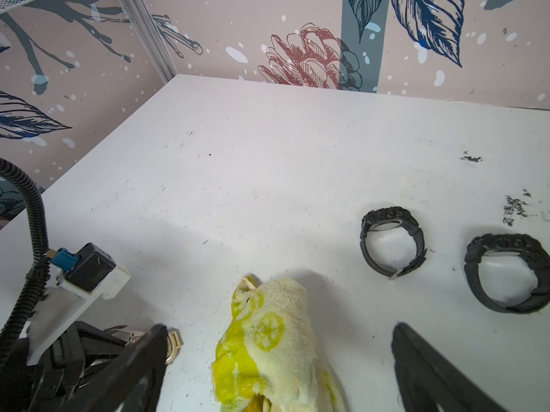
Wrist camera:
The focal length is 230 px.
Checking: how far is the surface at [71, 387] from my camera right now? 198 millimeters
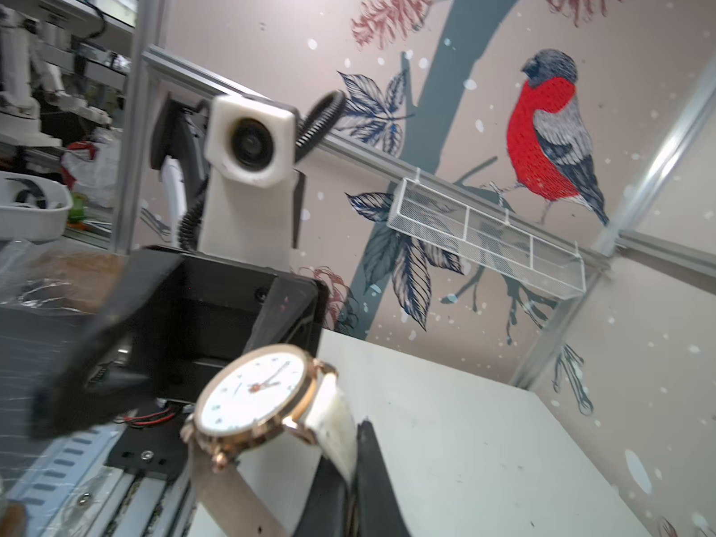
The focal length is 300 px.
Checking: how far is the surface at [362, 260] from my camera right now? 698 millimeters
